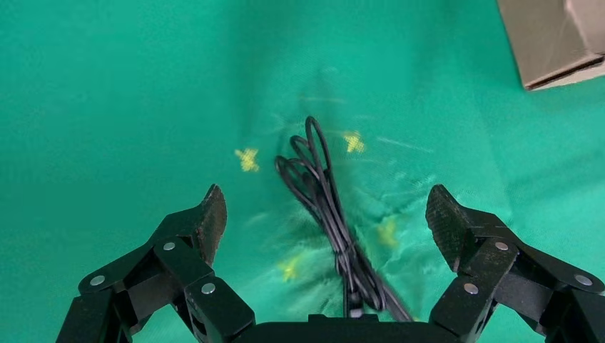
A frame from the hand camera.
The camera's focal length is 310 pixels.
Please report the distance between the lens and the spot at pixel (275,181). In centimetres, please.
19.1cm.
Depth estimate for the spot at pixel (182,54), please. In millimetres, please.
189mm.
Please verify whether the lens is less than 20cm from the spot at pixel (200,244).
Yes.
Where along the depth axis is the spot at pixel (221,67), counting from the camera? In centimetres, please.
19.2cm.
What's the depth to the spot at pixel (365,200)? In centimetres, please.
19.7cm.
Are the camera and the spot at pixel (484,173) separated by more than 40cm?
No.
